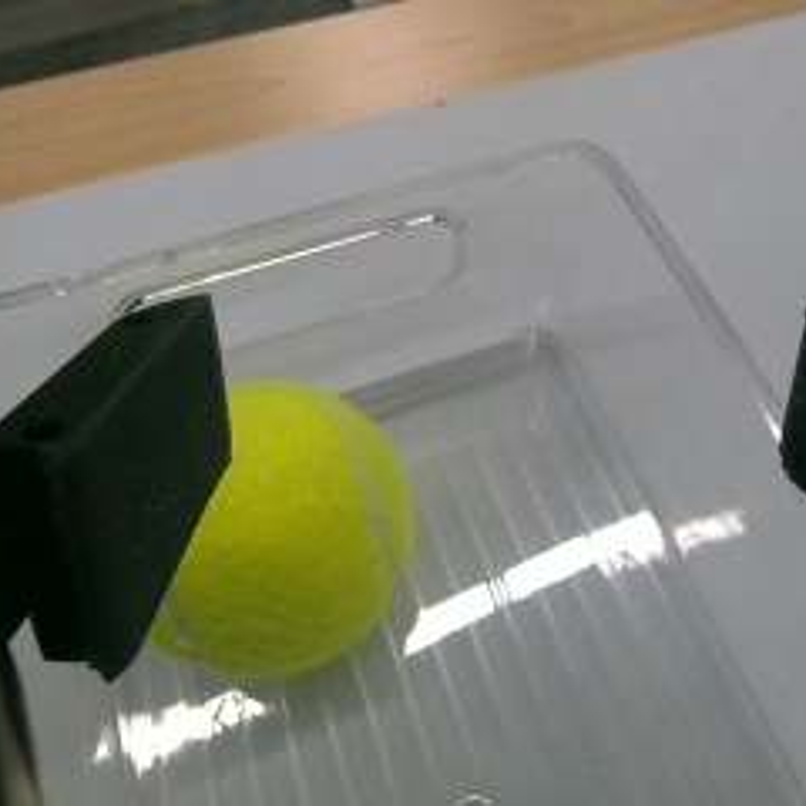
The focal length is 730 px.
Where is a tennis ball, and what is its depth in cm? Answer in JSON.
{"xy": [300, 549], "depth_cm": 14.3}
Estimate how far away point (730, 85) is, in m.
0.30
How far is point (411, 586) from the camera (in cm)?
19.7
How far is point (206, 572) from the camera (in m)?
0.14
